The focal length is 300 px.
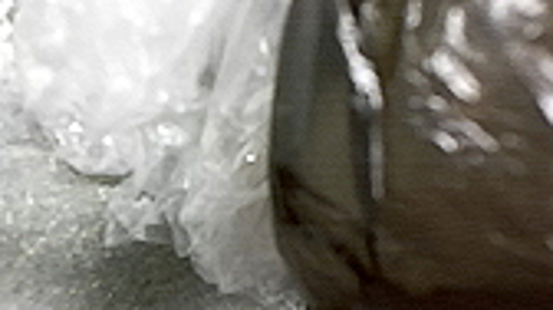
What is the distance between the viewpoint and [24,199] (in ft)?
0.47

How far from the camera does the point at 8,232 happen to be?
145 mm

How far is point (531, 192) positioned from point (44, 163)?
0.600 ft

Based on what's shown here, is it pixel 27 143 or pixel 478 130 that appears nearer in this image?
pixel 478 130

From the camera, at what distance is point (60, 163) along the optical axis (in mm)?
143

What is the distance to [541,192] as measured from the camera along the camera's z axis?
0.214 ft

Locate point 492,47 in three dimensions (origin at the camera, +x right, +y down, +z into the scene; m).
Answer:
(0.046, -0.023, 0.064)

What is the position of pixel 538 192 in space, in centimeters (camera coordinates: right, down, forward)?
(5.7, 0.8, 6.5)

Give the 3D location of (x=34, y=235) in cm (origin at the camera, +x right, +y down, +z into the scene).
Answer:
(-12.2, 4.1, 15.0)

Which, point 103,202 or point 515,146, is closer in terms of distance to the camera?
point 515,146

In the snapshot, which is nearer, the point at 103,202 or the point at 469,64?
the point at 469,64

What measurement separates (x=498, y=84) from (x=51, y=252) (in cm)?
19.8

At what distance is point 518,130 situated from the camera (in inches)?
2.53

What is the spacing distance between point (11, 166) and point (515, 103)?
0.19 metres

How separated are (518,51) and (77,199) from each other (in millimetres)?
179

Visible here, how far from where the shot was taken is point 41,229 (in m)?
0.15

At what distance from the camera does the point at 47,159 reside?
0.14m

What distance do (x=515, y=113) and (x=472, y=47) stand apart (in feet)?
0.06

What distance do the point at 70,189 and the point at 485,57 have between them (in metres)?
0.17

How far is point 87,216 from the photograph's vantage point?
15.2cm

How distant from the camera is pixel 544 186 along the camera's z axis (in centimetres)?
6.5
